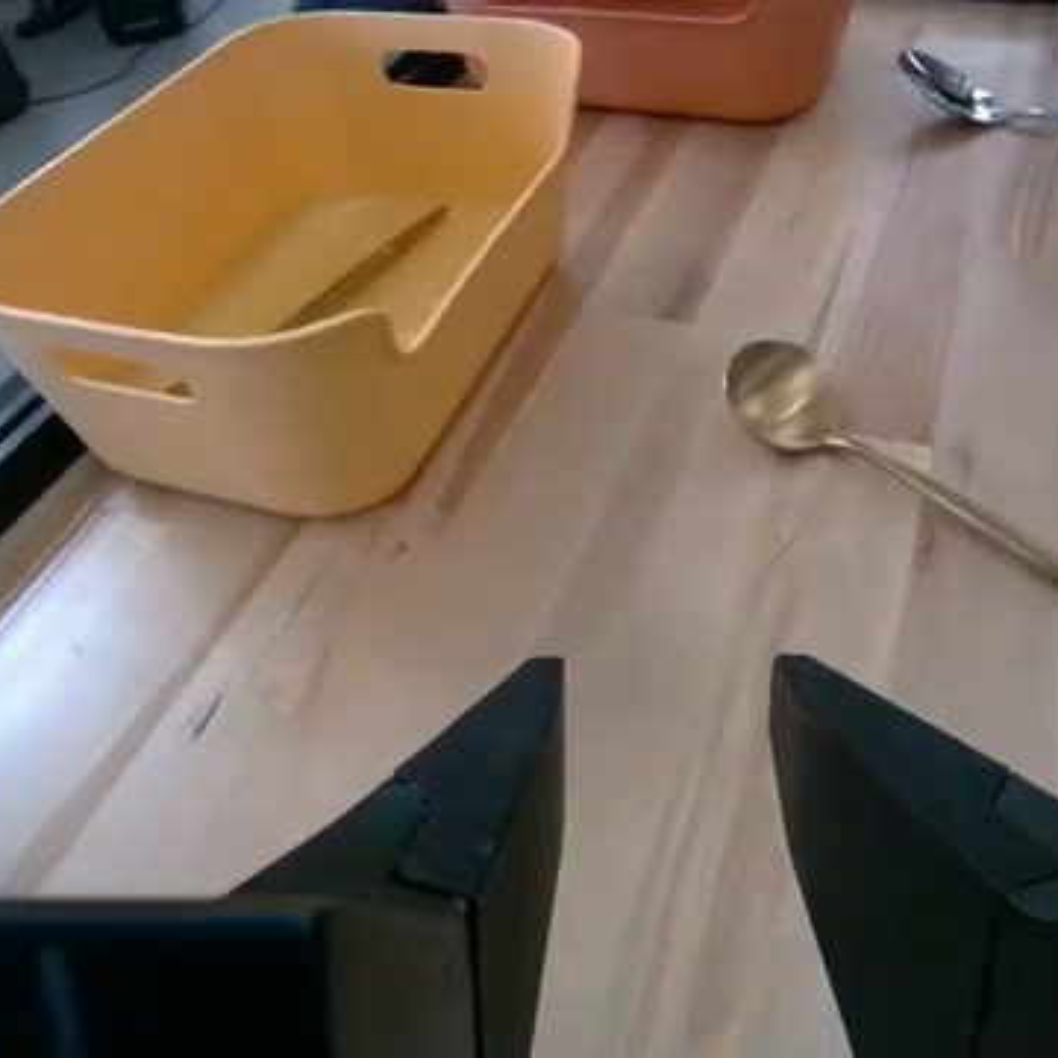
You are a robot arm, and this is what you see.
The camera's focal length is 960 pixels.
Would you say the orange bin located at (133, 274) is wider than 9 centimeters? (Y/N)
Y.
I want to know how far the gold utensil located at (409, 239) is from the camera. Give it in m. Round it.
0.39 meters from the camera.
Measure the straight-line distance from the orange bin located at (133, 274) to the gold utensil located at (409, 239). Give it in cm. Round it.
My estimate is 11 centimeters.
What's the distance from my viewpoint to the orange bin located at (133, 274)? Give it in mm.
About 339 millimeters.
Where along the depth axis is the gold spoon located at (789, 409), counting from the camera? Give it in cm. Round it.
Depth: 30 centimeters.
